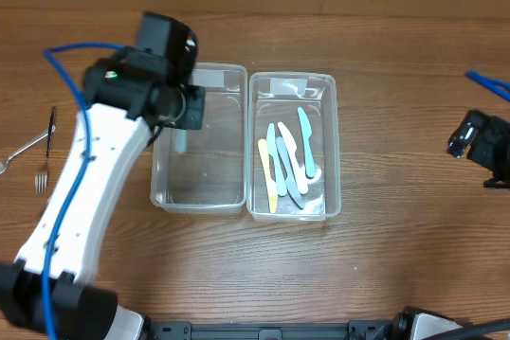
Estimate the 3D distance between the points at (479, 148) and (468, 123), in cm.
4.0
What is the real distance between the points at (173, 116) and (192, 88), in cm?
6.5
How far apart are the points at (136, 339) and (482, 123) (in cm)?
59.6
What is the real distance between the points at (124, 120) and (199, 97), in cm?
20.8
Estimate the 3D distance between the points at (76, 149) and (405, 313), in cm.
59.3
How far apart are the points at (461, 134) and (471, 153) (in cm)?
3.4
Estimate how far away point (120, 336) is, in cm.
61.2
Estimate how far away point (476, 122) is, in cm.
58.9
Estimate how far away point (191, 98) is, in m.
0.640
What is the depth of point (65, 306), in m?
0.384
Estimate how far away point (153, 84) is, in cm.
46.2
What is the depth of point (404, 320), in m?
0.717
